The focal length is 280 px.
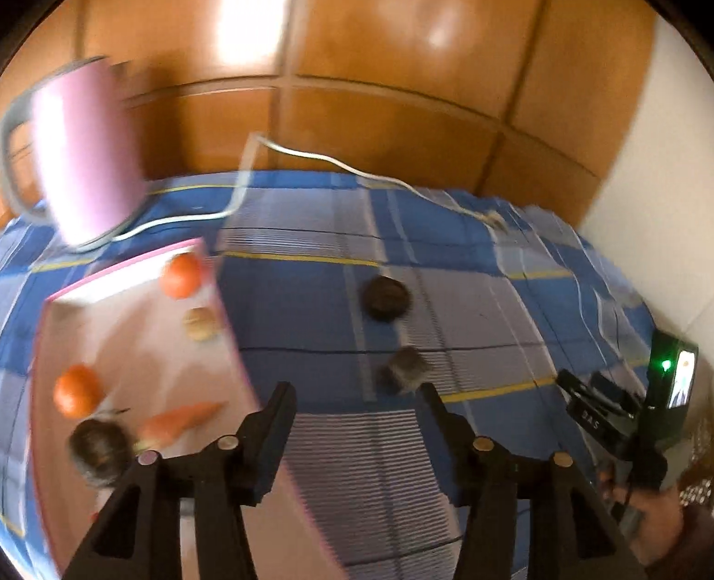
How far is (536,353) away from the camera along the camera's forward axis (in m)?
0.253

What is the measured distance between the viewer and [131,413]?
13.6cm

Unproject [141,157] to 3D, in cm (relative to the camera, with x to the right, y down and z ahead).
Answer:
(-36.8, -24.0, 34.4)

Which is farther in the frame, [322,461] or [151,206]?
[151,206]

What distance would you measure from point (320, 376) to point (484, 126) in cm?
48.7

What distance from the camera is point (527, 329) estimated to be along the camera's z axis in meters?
0.276

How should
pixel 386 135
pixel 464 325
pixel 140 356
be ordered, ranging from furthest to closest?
pixel 386 135, pixel 464 325, pixel 140 356

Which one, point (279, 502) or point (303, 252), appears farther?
point (303, 252)

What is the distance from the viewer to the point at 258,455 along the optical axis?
0.064 meters

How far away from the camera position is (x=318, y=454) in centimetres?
15.6

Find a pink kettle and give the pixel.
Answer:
(87,149)

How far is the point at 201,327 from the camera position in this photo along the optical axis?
0.179 meters

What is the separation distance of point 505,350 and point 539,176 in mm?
460

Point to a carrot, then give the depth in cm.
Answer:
[180, 420], 13.3 cm

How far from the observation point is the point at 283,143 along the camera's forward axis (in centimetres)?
40.2

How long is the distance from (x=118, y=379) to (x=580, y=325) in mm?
523

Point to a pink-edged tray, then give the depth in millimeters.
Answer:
[158,342], 180 millimeters

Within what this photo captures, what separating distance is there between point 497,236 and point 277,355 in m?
0.324

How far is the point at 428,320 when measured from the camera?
25.8 centimetres

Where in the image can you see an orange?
(77, 390)

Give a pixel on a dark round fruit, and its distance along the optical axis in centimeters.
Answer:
(386, 295), 24.1 centimeters

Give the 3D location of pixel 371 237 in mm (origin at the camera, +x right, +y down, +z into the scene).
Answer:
(17, -62, 329)

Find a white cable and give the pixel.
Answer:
(311, 158)
